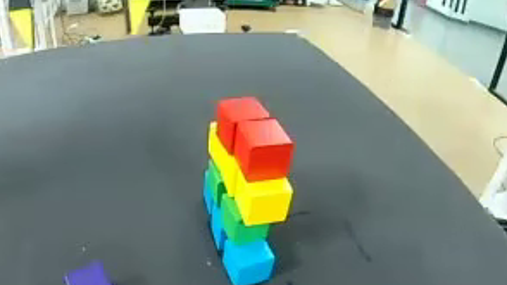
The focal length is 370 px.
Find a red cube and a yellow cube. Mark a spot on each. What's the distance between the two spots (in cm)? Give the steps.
Red cube: pixel (264, 147), depth ≈ 22.8 cm
Yellow cube: pixel (264, 199), depth ≈ 23.9 cm
Offset across the image ≈ 3.3 cm
Depth offset = 23.9 - 22.8 = 1.1 cm
Total distance = √(offset across the image² + depth offset²) = √(3.3² + 1.1²) = 3.5 cm
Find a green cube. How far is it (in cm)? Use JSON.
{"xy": [237, 230], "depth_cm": 26.6}
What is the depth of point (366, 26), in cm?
351.4
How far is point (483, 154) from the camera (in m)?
1.80
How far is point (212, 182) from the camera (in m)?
0.31
